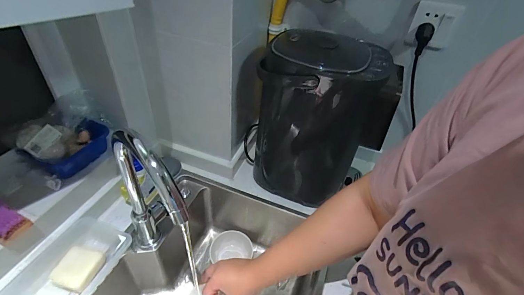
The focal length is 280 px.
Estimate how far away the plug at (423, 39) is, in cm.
58.7
